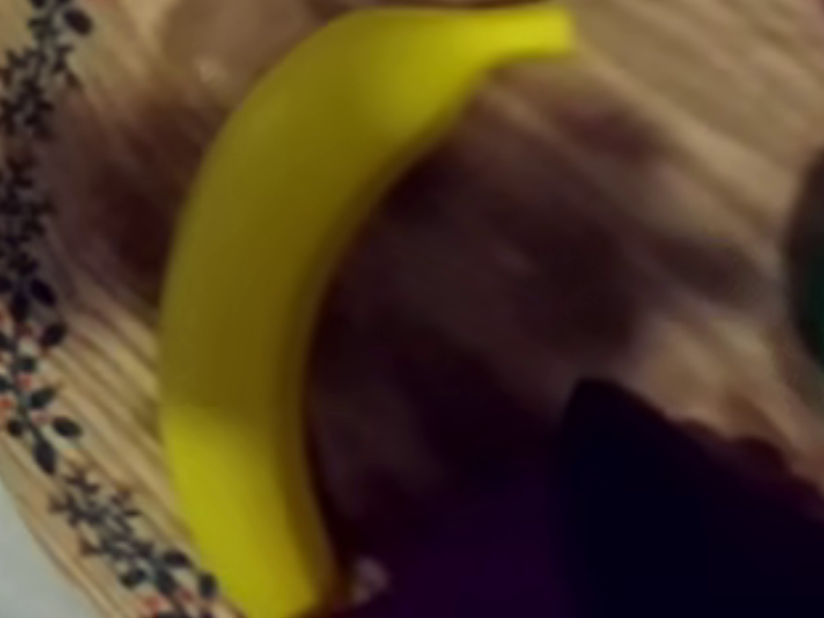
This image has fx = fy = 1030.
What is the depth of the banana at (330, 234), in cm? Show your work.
Actual span ~ 12.0 cm
Edges: (196, 547), (428, 8)
Span in pixels = sqrt((428 - 196)**2 + (547 - 8)**2) = 587 px
Distance from the camera = focal length * actual span / span in pixels = 1030 * 12.0 / 587 = 21.1 cm
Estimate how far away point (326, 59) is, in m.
0.195
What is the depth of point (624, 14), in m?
0.202
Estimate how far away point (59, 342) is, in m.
0.235
